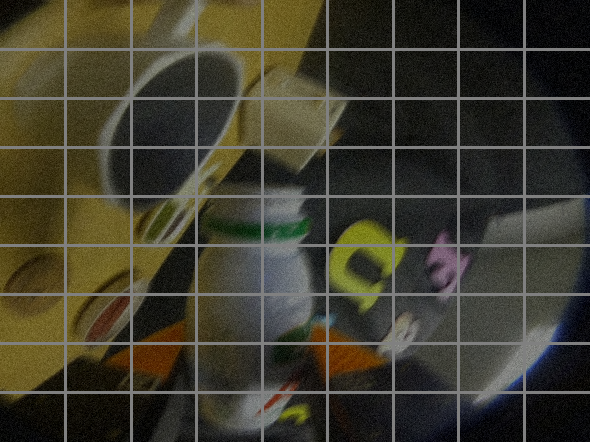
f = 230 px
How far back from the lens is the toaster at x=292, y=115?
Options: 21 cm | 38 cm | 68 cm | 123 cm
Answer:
38 cm
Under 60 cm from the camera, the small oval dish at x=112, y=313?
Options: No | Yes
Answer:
Yes
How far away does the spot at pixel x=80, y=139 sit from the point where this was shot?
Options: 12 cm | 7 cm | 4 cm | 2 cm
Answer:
4 cm
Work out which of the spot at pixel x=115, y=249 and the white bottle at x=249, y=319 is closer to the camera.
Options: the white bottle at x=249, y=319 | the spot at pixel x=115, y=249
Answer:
the white bottle at x=249, y=319
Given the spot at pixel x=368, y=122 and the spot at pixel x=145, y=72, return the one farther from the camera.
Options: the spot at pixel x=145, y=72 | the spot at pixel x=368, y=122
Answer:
the spot at pixel x=368, y=122
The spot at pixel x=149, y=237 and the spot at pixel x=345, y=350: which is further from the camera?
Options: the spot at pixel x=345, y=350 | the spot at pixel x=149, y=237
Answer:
the spot at pixel x=149, y=237
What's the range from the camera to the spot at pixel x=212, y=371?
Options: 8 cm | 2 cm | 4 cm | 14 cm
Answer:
8 cm
